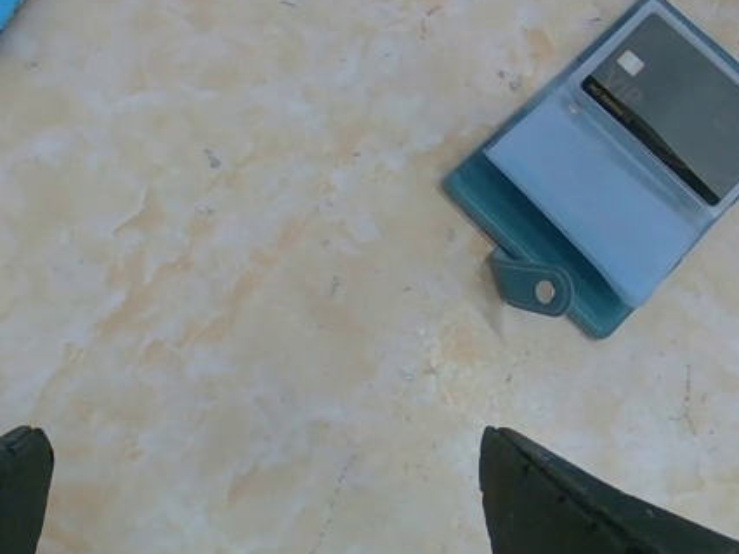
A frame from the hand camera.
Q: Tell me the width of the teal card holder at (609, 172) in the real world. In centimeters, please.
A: About 10.4cm
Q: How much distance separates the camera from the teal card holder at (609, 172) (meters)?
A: About 0.348m
